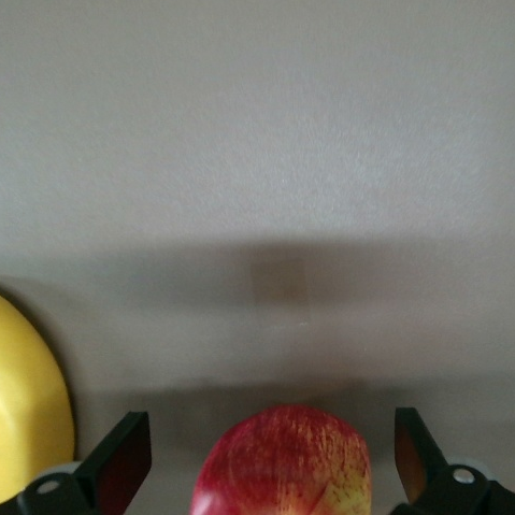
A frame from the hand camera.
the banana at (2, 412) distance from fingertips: 10.8 cm
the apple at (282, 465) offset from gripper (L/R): right 0.4 cm
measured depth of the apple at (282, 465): 14.8 cm
